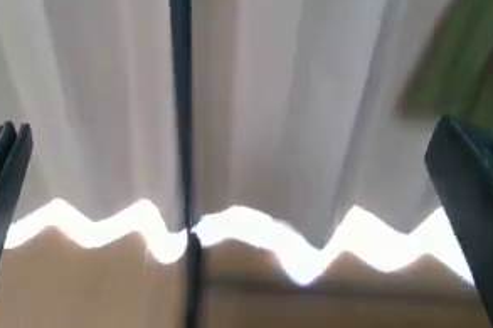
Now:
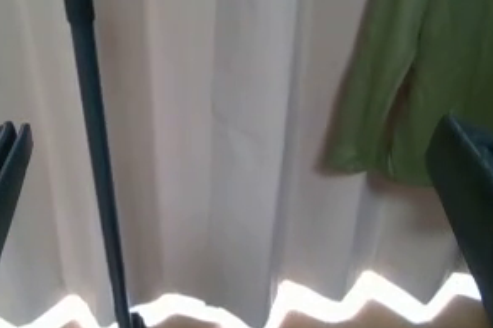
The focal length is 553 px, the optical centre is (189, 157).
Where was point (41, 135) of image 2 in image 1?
[125, 52]
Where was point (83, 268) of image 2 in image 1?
[153, 177]
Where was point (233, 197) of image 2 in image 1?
[307, 130]
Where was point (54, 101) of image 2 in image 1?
[141, 21]
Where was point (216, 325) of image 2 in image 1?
[270, 252]
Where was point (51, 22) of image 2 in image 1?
out of view
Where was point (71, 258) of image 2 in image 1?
[143, 169]
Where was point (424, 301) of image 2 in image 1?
hidden
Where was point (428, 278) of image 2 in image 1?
out of view
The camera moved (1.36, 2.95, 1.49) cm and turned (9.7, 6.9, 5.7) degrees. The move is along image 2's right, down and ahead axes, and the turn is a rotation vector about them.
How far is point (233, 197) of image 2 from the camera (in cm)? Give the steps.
In image 1: (307, 130)
Lens distortion: small
Corrected for the turn = (307, 130) rotated by (-9.7, -6.9, -5.7) degrees = (241, 215)
Parallax in y = 215 - 197 = 18 px
Pixels from centre = 215 - 157 = 58 px
Depth = (focal length × move down - pixels from centre × move ahead) / parallax = (553 × 2.95 - 58 × 1.49) / 18 = (1631.35 - 86.42) / 18 = 1544.93 / 18 = 85.8 cm
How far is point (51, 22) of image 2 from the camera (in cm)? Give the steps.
In image 1: out of view, so can't triangulate
Depth by eye ≈ 67.5 cm
